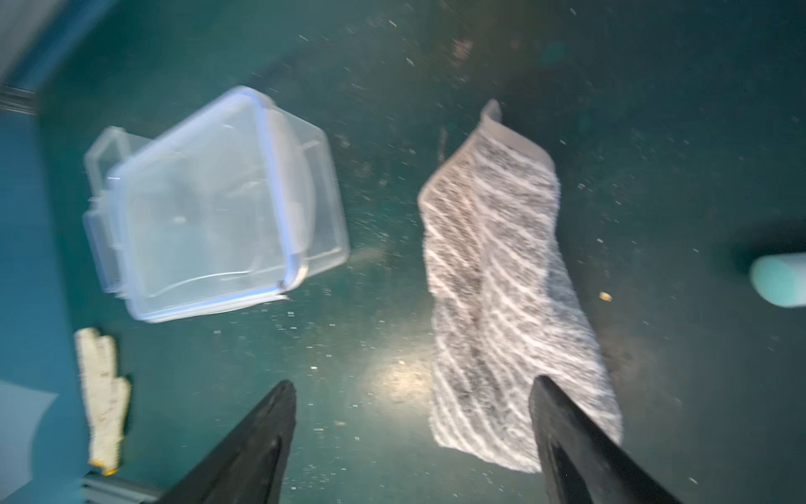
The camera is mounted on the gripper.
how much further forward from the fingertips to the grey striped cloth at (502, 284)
77mm.

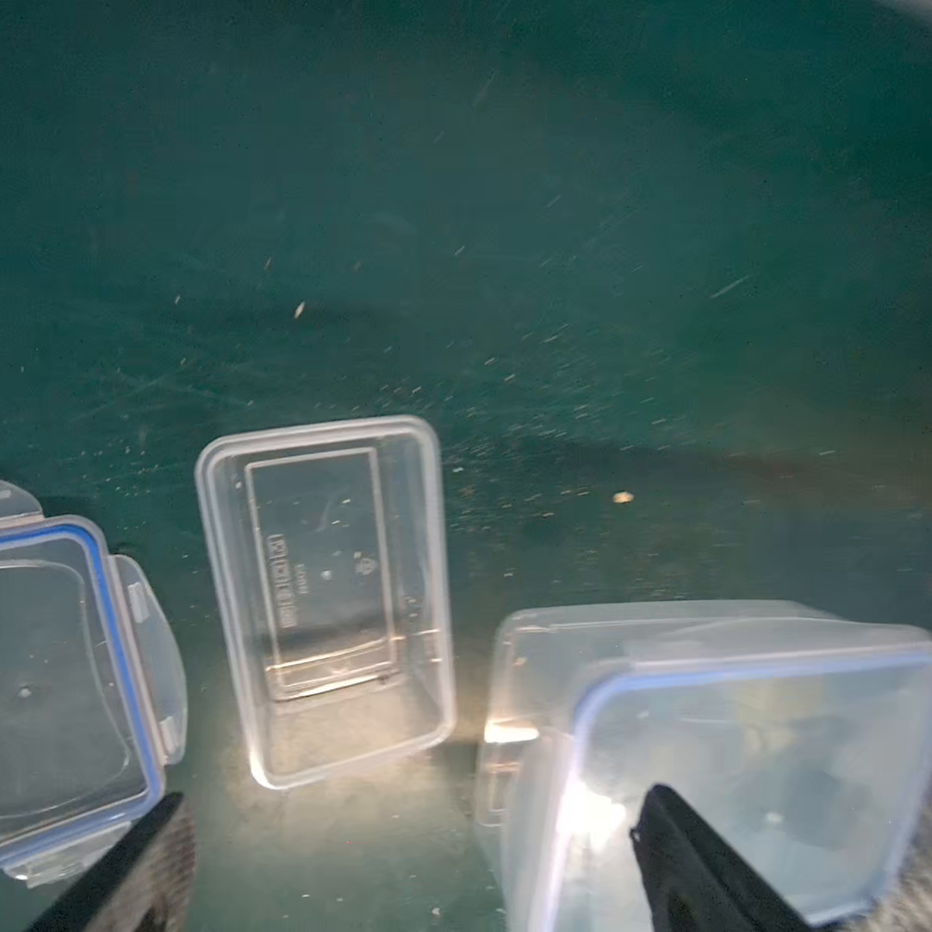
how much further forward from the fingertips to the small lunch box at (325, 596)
133mm.

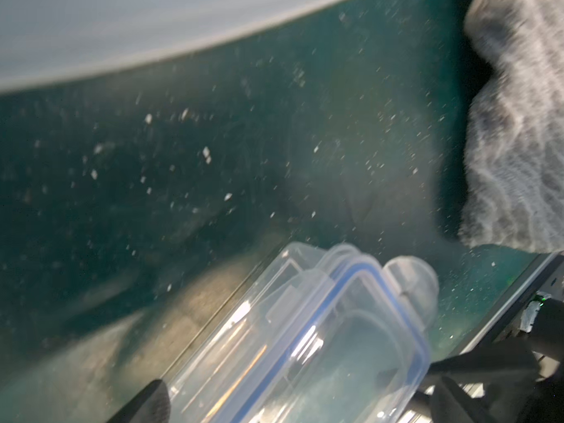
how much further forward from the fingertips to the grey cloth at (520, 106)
139mm.

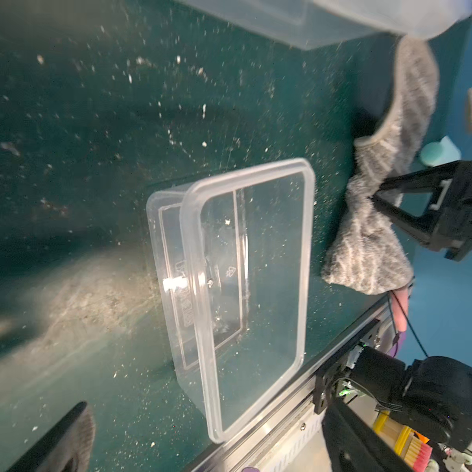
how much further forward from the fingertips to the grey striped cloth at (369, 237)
201mm.

